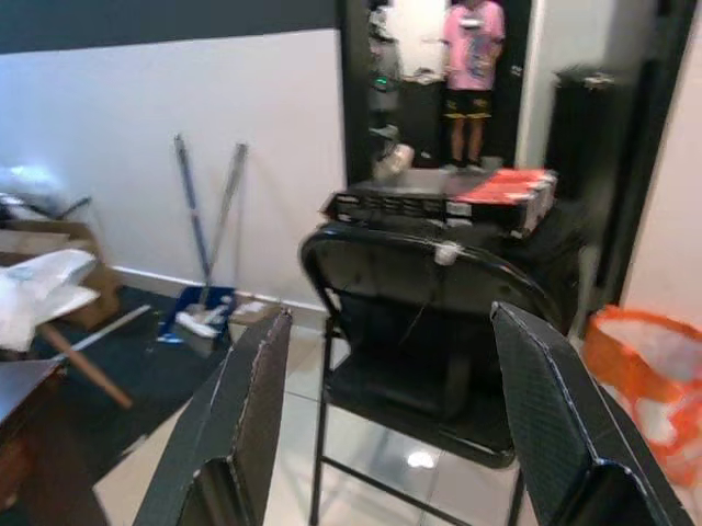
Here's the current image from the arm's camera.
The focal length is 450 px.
Please tell me the depth of the surface at (547, 449) as seen from the camera. (in inches) Just the number.
=> 3.0
Please tell me the depth of the surface at (375, 490) as seen from the camera. (in inches) Just the number.
=> 40.6
Please tell me the depth of the surface at (566, 350) as seen from the camera. (in inches) Just the number.
=> 3.4
Please tell me the depth of the surface at (524, 225) as seen from the camera. (in inches) Just the number.
=> 26.7
Please tell me the depth of the surface at (377, 390) as seen from the camera. (in inches) Just the number.
=> 32.5
Please tell me the depth of the surface at (343, 296) as seen from the camera. (in inches) Just the number.
=> 32.2
Checking: how far is the surface at (417, 308) from my camera right now? (in inches) Just the number.
=> 29.2
